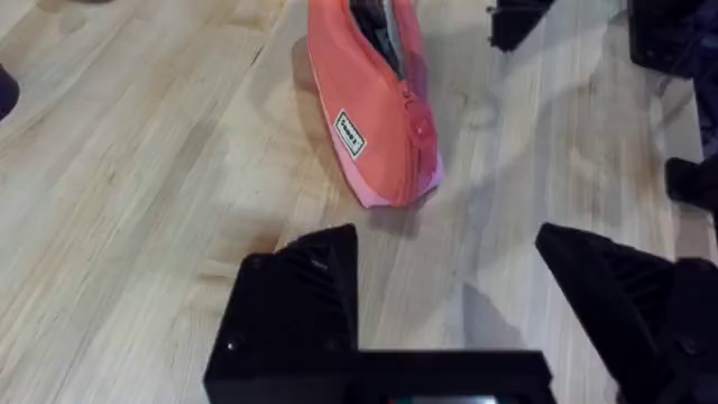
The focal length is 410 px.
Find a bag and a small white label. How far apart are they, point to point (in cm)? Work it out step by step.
Bag: pixel (362, 33), depth ≈ 31.4 cm
Small white label: pixel (352, 139), depth ≈ 32.0 cm
Gap in the image plane ≈ 8.1 cm
Depth gap = 32.0 - 31.4 = 0.6 cm
Total distance = √(gap in the image plane² + depth gap²) = √(8.1² + 0.6²) = 8.1 cm
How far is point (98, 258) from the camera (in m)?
0.300
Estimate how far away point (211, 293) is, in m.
0.296
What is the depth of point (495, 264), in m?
0.328
